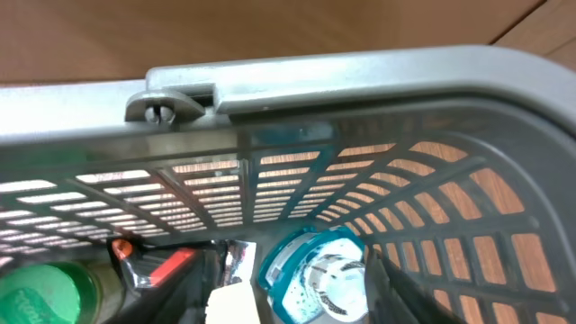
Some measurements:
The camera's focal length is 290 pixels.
How far must the end effector travel sideways and vertically to aim directly at the green lid near (40, 292), in m? Tell me briefly.
Answer:
I'd say 0.176 m to the left and 0.102 m down.
What's the forward offset of the green lid near (40, 292) from the fingertips along the tool axis, in m? Tell me briefly.
Answer:
About 0.073 m, forward only.
